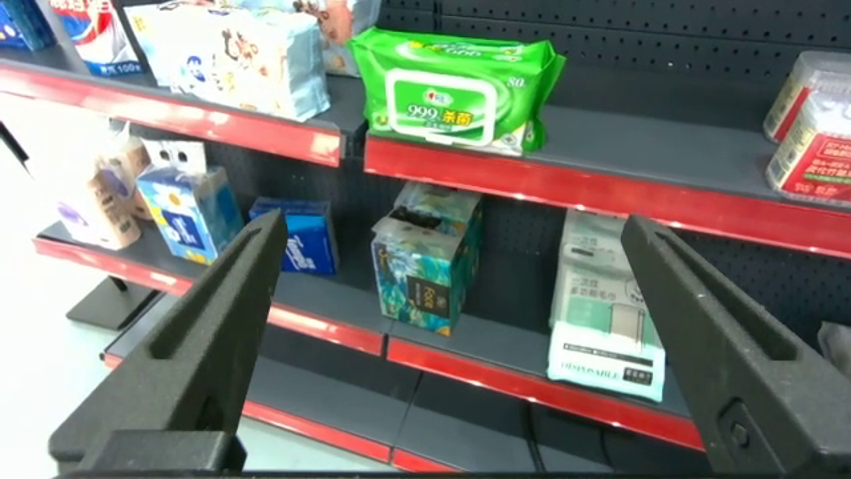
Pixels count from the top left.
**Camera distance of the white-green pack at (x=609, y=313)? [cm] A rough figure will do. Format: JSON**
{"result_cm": 70}

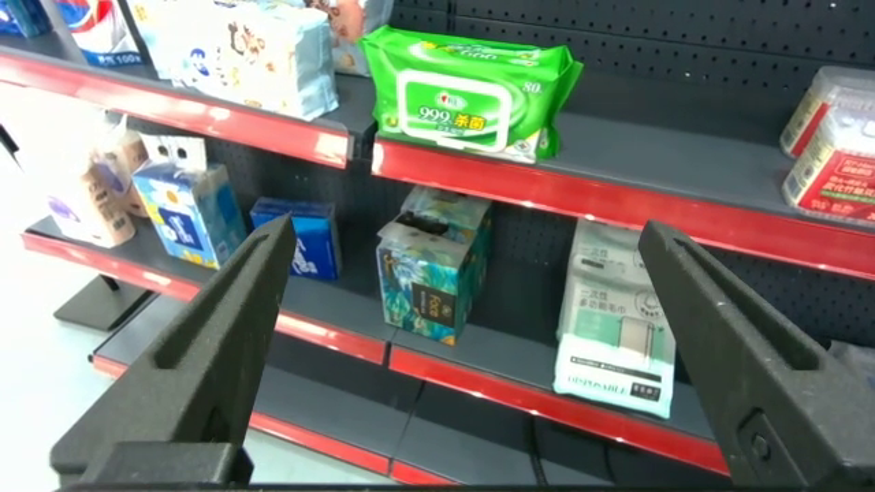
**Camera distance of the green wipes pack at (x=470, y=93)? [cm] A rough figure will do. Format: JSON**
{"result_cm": 42}

